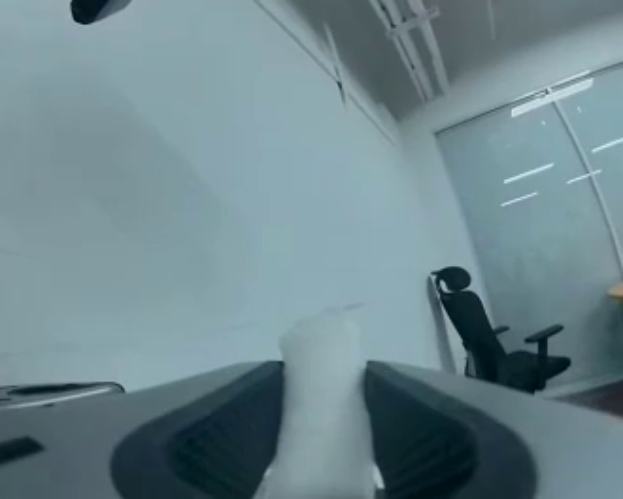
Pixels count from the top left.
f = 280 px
Q: Work out how far the surface at column 338, row 161 is from the camera's viewpoint.
A: 0.64 metres B: 0.41 metres C: 1.01 metres
A: C
Q: What's the range from the camera to the surface at column 84, row 254?
A: 0.30 metres B: 0.47 metres
A: A
Q: How much more remote from the camera is the surface at column 403, row 154 than the surface at column 338, row 55?
A: 0.73 metres B: 0.51 metres C: 1.06 metres D: 0.35 metres
A: A
Q: Which is closer: the surface at column 533, row 48, the surface at column 180, row 295?
A: the surface at column 533, row 48 B: the surface at column 180, row 295
A: B
Q: Range to the surface at column 378, row 89?
A: 9.40 metres B: 4.59 metres C: 2.24 metres D: 1.10 metres
A: C
Q: In three-dimensional space, how far apart are the surface at column 338, row 55 and the surface at column 84, row 254?
A: 0.88 metres B: 1.64 metres
A: B
